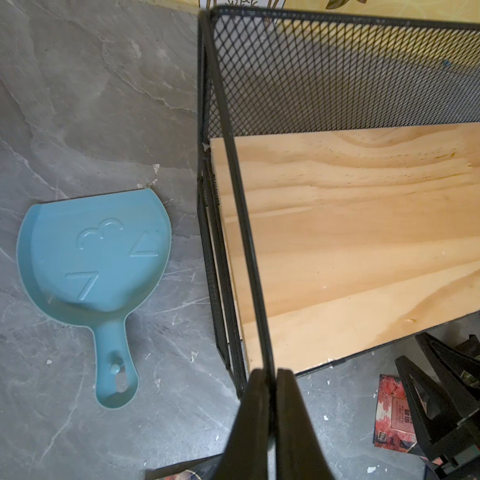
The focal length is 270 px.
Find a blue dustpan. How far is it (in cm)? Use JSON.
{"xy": [93, 244], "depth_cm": 29.1}
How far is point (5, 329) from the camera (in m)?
0.263
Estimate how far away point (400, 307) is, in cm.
19.4
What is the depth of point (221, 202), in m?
0.174
